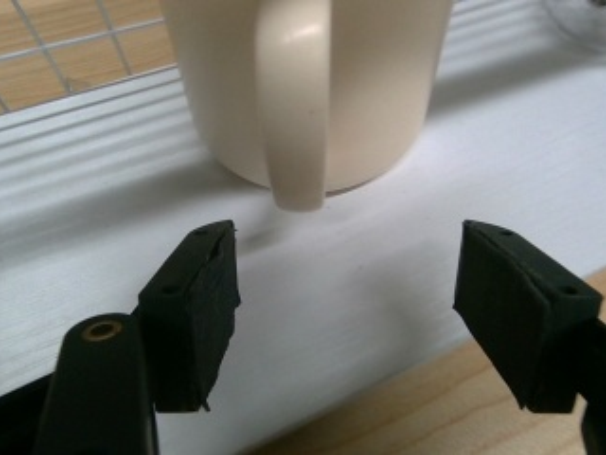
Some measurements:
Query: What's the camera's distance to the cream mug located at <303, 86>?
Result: The camera is 2.6 inches from the cream mug located at <303, 86>.
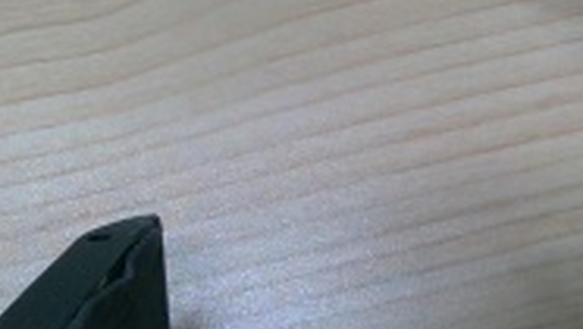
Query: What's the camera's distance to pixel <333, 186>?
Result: The camera is 4.7 inches from pixel <333, 186>.
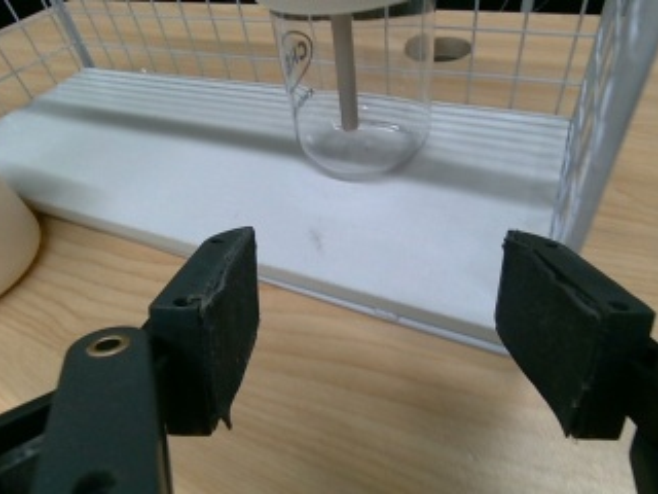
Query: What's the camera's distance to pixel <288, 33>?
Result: The camera is 7.6 inches from pixel <288, 33>.
